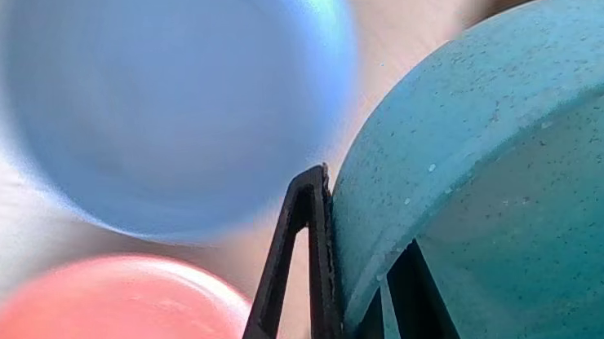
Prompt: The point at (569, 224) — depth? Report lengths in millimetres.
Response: roughly 152mm

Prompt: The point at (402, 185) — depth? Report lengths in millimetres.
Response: roughly 85mm

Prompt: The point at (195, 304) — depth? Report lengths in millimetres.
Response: roughly 344mm

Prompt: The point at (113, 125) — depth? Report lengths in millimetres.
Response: roughly 305mm

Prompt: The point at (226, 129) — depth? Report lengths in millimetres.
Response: roughly 333mm

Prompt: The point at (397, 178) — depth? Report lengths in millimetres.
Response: roughly 88mm

